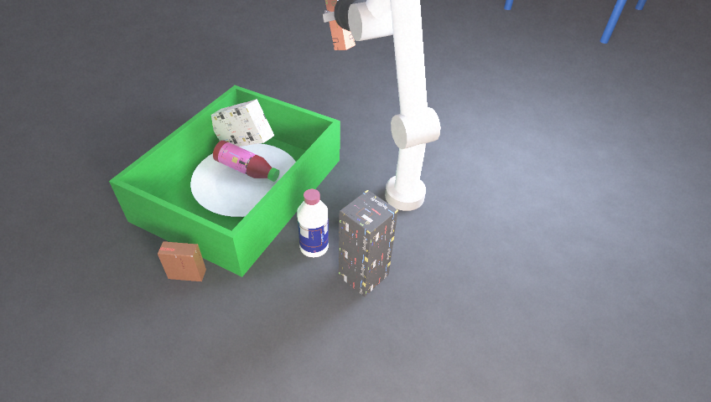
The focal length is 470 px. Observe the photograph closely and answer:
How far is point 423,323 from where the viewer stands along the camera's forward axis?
86.7 centimetres

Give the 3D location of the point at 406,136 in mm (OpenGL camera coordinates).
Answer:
(98, 126, -912)

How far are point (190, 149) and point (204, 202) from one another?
146mm

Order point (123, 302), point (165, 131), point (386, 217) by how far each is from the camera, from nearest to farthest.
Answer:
point (386, 217)
point (123, 302)
point (165, 131)

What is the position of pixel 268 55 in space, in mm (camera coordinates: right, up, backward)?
(-280, 469, -1520)

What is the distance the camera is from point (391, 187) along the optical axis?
1.065 metres

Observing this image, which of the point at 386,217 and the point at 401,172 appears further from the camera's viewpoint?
the point at 401,172

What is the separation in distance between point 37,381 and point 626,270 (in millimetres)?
1105

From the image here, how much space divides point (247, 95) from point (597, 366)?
944mm

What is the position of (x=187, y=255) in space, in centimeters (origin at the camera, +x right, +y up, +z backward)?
(-30.6, -9.8, -85.7)

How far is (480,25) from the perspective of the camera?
172.4 cm

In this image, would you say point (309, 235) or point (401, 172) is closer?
point (309, 235)

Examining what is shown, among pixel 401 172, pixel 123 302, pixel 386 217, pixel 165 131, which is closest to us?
pixel 386 217

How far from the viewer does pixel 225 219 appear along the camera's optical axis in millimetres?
1022

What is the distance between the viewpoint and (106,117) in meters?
1.264

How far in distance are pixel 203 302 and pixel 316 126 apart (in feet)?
1.570

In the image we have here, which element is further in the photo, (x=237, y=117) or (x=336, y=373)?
(x=237, y=117)

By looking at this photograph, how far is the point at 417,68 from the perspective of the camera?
878 millimetres

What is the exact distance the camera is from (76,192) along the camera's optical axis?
1.069 m

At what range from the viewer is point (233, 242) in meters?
0.848

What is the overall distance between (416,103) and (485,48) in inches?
33.22

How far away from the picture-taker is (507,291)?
0.922 meters

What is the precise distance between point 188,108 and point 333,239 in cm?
61.9
